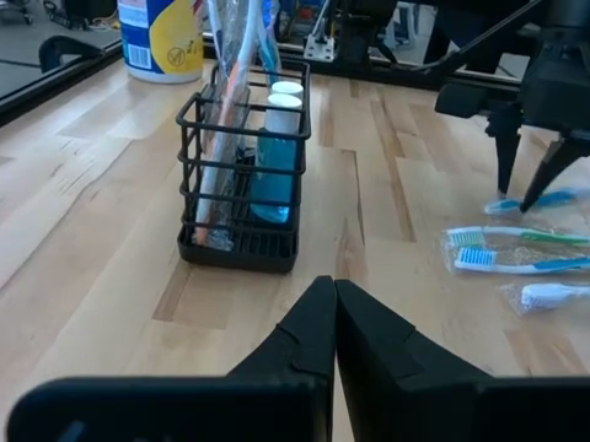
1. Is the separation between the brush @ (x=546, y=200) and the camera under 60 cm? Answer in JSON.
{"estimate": true}
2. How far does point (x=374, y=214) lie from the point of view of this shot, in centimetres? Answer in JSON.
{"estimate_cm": 27.4}
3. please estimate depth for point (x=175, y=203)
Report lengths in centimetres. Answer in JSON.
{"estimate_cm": 25.7}
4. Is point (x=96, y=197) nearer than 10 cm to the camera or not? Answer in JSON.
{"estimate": false}
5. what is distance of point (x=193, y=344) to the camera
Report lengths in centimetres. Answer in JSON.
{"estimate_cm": 17.3}
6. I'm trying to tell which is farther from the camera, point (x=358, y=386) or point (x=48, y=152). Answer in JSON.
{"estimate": "point (x=48, y=152)"}
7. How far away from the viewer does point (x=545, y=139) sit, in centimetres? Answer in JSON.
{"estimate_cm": 43.9}
